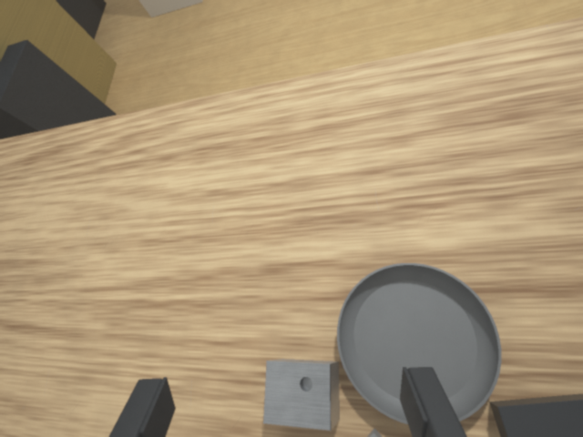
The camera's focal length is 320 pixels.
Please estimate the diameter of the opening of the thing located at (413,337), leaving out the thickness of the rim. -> 14.1 cm.
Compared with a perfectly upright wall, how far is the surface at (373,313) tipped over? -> 90 deg.
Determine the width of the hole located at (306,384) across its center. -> 1.2 cm.
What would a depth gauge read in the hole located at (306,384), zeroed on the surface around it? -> 1.1 cm.
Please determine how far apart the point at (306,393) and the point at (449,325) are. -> 15.4 cm.
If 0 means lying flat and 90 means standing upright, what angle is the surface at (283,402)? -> 0 deg.
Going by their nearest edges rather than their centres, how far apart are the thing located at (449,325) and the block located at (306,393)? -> 0.6 cm.
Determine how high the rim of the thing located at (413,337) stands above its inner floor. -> 2.0 cm.
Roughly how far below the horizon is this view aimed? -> 63 deg.
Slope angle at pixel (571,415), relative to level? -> 0 deg.
